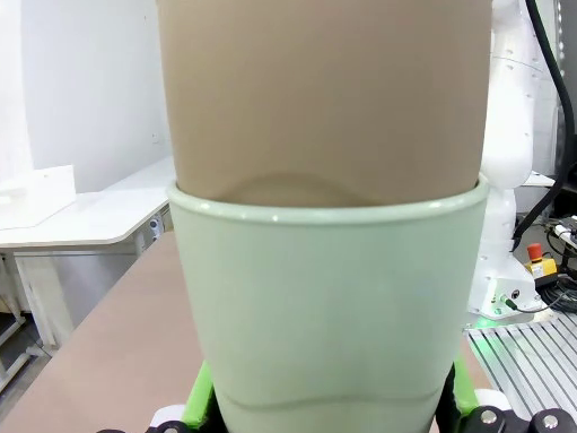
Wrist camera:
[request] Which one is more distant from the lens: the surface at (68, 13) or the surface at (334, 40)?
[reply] The surface at (68, 13).
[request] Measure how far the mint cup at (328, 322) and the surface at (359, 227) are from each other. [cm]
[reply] 2.0 cm.
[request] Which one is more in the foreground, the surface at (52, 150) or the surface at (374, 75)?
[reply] The surface at (374, 75).
